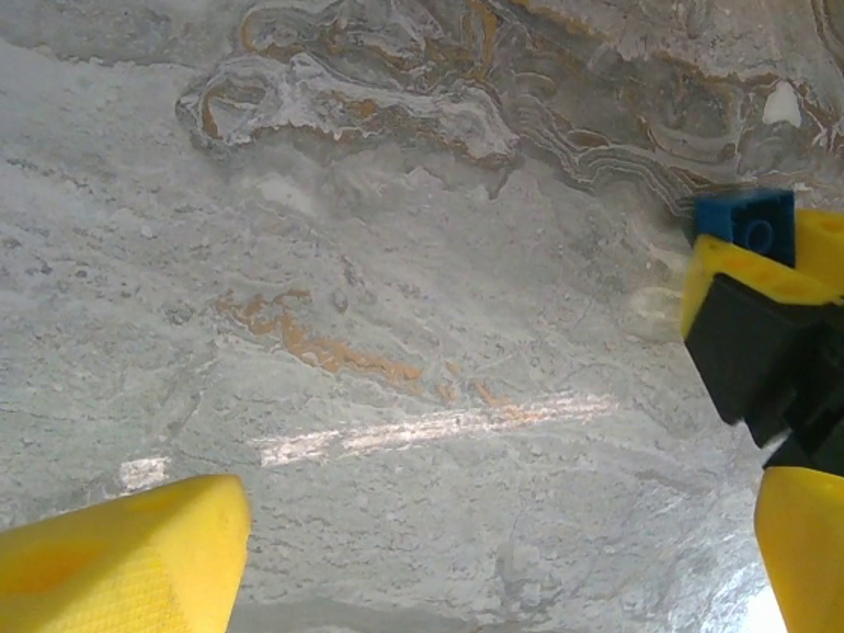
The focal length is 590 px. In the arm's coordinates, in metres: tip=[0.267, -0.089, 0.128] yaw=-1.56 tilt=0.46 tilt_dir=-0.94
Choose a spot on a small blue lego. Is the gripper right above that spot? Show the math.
Small blue lego: pixel (749, 219)
Where the gripper would land: (370, 327)
Error right in the picture ≈ 0.146 m
Error up in the picture ≈ 0.032 m
Picture right, in the arm's axes = (cos(yaw), sin(yaw)) = (cos(-1.56), sin(-1.56)) = (0.011, -1.000)
Picture up, in the arm's axes = (-sin(yaw), cos(yaw)) = (1.000, 0.011)
Move = error right × picture right + error up × picture up = 0.146 × (0.011, -1.000) + 0.032 × (1.000, 0.011) = (0.034, -0.146) m
Target = tip + move = (0.267, -0.089) + (0.034, -0.146) = (0.301, -0.235) m
Length of the move = √(0.034² + (-0.146)²) = 0.150 m
Lined up (within 0.02 m)? 0.150 ≥ 0.02, so no
